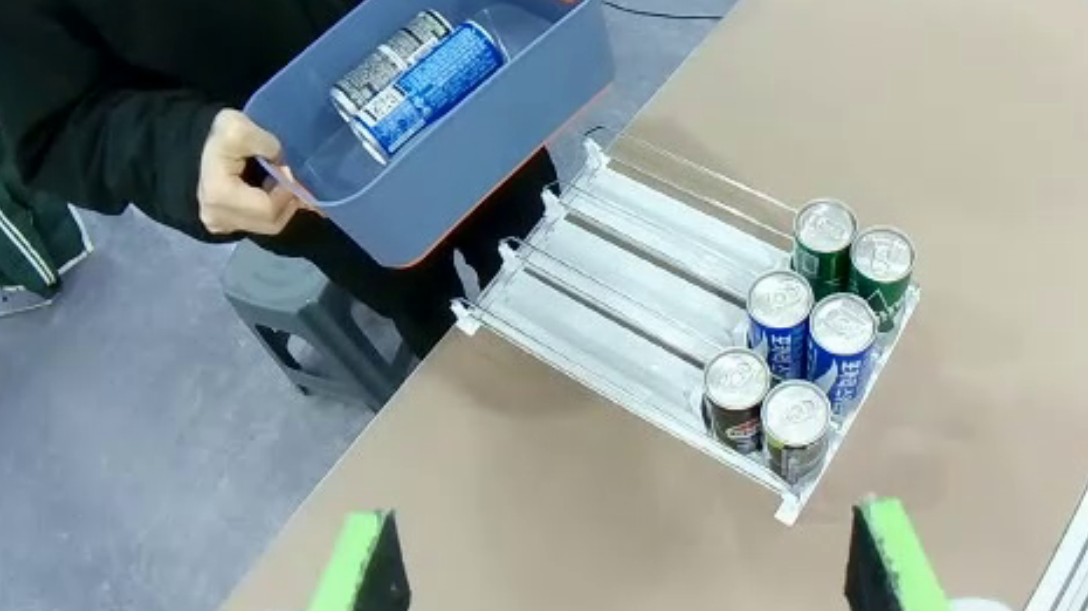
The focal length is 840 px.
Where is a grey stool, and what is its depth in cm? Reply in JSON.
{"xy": [284, 298], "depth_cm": 146.7}
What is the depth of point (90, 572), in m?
1.648
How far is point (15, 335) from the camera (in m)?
2.061
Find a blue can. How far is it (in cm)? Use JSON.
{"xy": [841, 328], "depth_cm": 61.7}
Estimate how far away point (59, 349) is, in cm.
201.1
